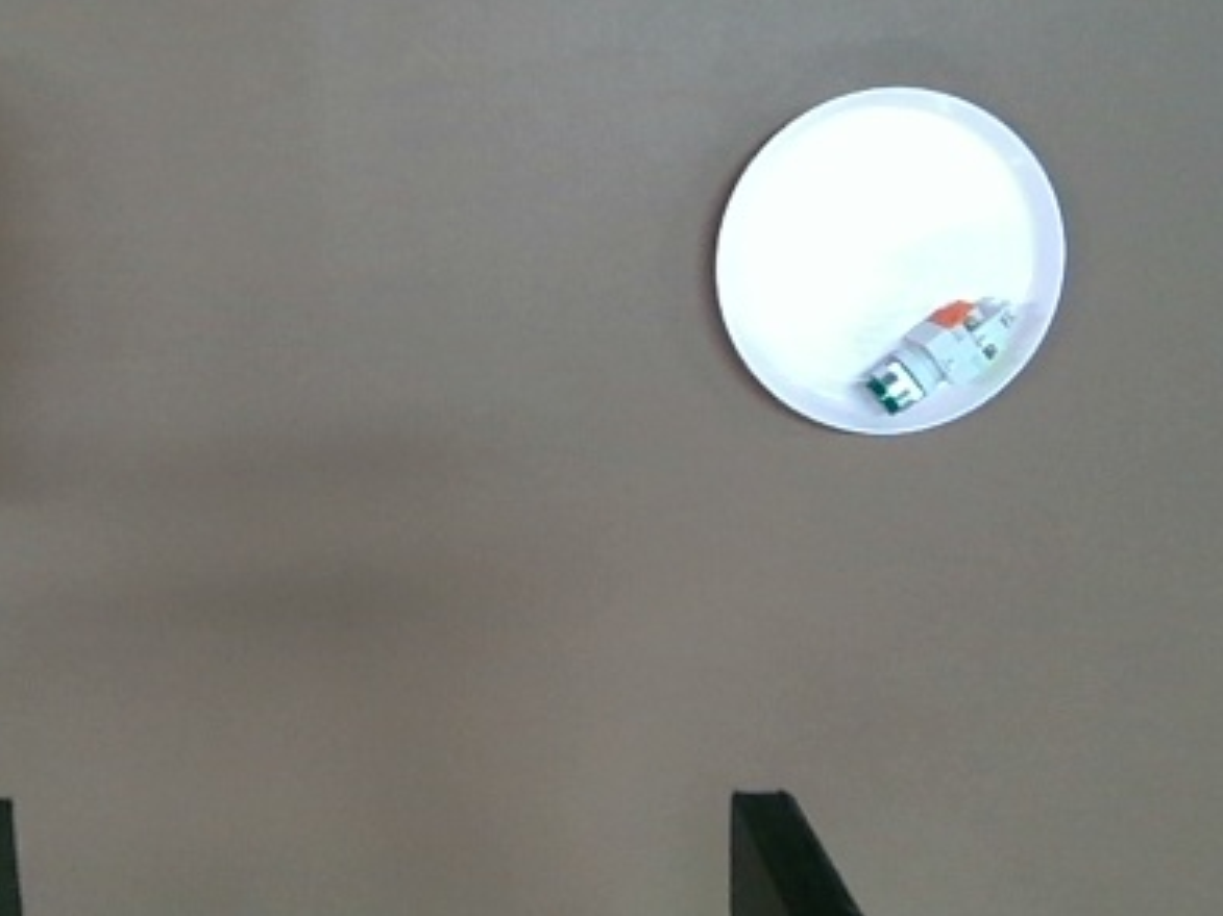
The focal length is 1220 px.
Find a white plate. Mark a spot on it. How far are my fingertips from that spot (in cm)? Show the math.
Where the fingertips would meet: at (374, 817), depth ~ 16.4 cm
White plate: at (896, 201), depth ~ 65.1 cm
Forward = object depth - fingertip depth = 65.1 - 16.4 = 48.7 cm
Right of the fingertips ~ 24.9 cm
Down from the fingertips ~ -15.4 cm
Total distance = sqrt(forward**2 + right**2 + down**2) = sqrt(48.7**2 + 24.9**2 + (-15.4)**2) = 56.8 cm
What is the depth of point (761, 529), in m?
0.686
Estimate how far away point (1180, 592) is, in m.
0.681
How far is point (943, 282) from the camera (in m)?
0.656
